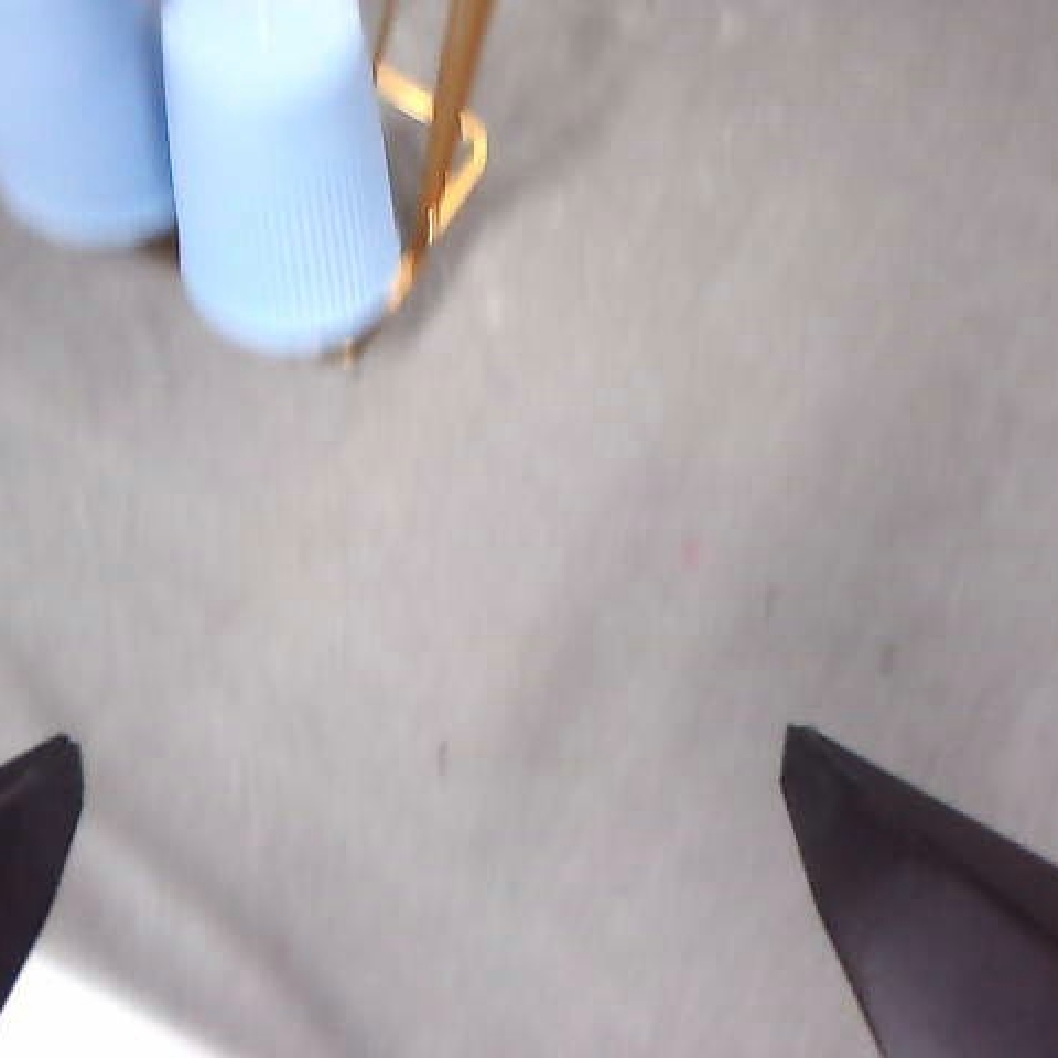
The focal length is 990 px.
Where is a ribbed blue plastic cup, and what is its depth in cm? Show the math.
Location: (292, 247)
Endpoints: (174, 185), (387, 163)
Apparent size = √((387 − 174)² + (185 − 163)²) = 214 px
True size ≈ 6.8 cm
Distance = focal length × true size ÷ apparent size = 990 × 6.8 ÷ 214 = 31.5 cm
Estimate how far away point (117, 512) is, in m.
0.386
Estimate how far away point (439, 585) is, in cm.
39.4
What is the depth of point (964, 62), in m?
0.489
